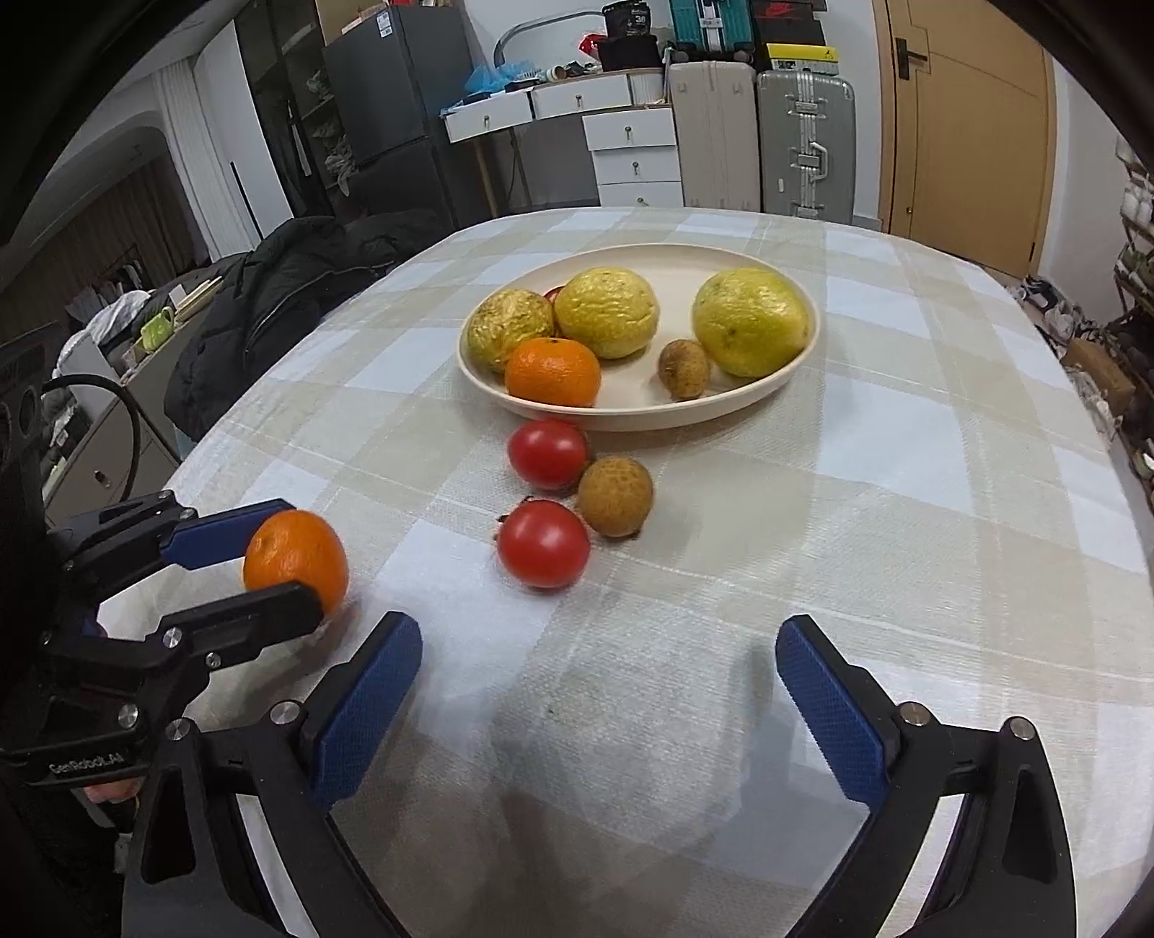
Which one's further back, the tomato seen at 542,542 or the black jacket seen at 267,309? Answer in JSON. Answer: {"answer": "black jacket"}
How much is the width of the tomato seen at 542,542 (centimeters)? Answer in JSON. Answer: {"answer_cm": 3.3}
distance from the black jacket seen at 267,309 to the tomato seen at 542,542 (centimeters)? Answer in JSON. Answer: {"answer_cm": 76.8}
